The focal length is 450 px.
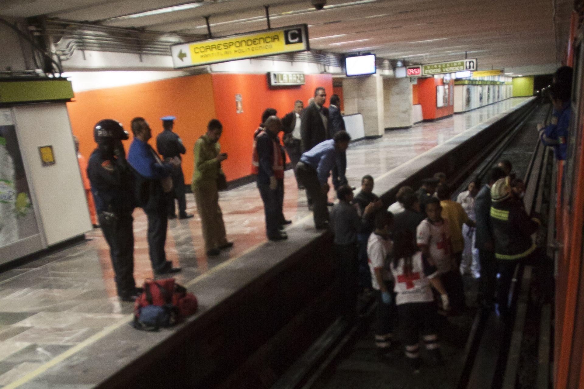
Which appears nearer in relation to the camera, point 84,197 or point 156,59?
point 84,197

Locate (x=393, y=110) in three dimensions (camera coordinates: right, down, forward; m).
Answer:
(5.52, -4.58, 24.62)

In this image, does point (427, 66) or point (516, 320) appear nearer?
point (516, 320)

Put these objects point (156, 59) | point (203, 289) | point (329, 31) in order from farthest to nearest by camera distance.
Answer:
point (329, 31), point (156, 59), point (203, 289)

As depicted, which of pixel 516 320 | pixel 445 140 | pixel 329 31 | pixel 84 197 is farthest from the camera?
pixel 445 140

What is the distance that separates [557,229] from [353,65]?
12210 mm

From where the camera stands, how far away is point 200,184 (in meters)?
5.89

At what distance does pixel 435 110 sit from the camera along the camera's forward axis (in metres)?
29.1

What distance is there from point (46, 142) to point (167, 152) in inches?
70.1

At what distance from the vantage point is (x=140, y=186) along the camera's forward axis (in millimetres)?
4957

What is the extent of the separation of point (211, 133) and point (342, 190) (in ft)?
6.02

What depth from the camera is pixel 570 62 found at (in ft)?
23.4

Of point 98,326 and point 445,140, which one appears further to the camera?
point 445,140

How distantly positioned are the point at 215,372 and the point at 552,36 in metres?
15.8

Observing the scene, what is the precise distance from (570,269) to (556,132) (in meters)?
2.66

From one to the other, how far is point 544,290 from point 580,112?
4.75m

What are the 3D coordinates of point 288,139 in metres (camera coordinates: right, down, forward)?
(-0.07, -1.03, 8.48)

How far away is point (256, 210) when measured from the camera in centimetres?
863

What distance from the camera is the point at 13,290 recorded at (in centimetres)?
564

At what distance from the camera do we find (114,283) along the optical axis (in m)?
5.59

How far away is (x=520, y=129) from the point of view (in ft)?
98.1

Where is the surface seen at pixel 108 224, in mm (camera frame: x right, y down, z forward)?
(-1836, 297, 4527)

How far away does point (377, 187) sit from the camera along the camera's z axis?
9.33 metres
